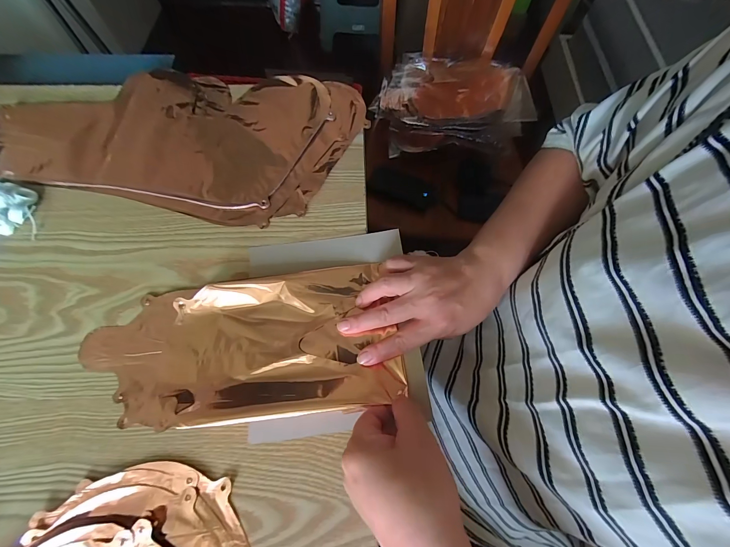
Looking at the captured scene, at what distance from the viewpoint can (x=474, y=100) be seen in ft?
2.43

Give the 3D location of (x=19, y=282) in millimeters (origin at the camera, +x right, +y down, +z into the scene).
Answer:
(-362, 10, 326)

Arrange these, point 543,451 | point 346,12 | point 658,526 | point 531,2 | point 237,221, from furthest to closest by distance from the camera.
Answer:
point 531,2 → point 346,12 → point 237,221 → point 543,451 → point 658,526

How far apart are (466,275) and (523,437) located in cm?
13.5

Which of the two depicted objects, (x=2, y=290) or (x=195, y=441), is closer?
(x=195, y=441)

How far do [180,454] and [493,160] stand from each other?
782mm

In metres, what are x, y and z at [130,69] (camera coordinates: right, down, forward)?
(-0.361, -0.314, 0.478)

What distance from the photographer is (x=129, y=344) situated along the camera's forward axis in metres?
0.30

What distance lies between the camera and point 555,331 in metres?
0.23

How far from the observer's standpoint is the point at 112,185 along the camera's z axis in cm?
37.2

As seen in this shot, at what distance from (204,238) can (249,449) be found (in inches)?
8.69

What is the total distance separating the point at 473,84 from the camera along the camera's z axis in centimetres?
75.5

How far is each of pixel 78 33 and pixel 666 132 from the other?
1370 mm

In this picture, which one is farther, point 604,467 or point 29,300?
point 29,300

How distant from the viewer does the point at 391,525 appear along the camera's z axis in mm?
186

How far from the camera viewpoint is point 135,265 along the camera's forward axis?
33.4 centimetres

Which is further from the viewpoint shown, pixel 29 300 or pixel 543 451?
pixel 29 300

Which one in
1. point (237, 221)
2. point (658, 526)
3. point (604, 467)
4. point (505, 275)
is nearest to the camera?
point (658, 526)

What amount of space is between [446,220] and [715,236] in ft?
1.92

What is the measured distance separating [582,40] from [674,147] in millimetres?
1589

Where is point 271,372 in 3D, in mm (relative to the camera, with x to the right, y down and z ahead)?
(-86, 91, 286)

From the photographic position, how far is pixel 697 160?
188 millimetres

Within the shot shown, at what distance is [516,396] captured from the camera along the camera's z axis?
0.26m
